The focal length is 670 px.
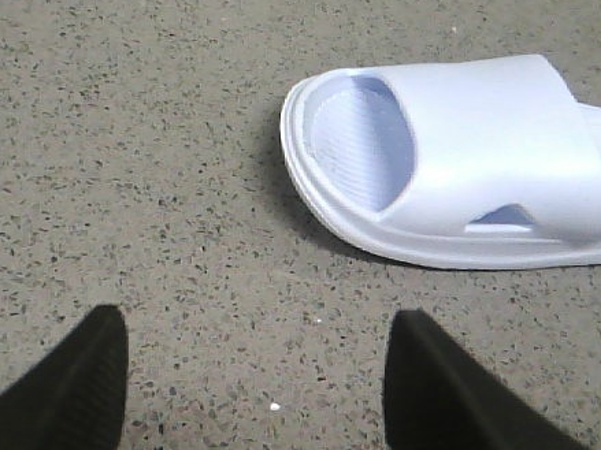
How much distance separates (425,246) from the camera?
0.272 m

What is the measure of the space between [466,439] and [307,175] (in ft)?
0.566

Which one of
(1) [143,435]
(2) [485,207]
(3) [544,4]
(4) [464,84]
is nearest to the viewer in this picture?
(1) [143,435]

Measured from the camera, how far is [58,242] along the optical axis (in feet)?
0.771

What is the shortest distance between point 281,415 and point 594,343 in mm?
150

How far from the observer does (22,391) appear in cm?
8.3

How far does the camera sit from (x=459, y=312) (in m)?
0.284

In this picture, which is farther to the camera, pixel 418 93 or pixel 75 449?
pixel 418 93

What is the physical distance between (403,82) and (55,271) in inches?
6.16

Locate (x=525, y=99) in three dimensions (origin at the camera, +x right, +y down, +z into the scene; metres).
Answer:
(0.094, -0.053, 0.285)

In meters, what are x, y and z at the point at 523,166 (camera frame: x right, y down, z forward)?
(0.084, -0.023, 0.261)

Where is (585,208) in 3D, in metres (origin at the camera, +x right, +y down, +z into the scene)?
(0.111, -0.007, 0.272)

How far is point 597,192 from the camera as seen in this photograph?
0.269 meters

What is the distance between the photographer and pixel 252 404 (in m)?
0.233

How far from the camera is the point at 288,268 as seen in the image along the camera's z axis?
265 mm

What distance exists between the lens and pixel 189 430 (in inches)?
8.70

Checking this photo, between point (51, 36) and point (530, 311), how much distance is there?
23.7cm

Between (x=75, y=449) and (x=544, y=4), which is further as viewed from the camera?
(x=544, y=4)

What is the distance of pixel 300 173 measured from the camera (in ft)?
0.830

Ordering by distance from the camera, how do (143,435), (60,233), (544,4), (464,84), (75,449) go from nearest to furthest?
(75,449)
(143,435)
(60,233)
(464,84)
(544,4)

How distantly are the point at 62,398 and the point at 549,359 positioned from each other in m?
0.249

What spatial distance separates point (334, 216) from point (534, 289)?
108 mm
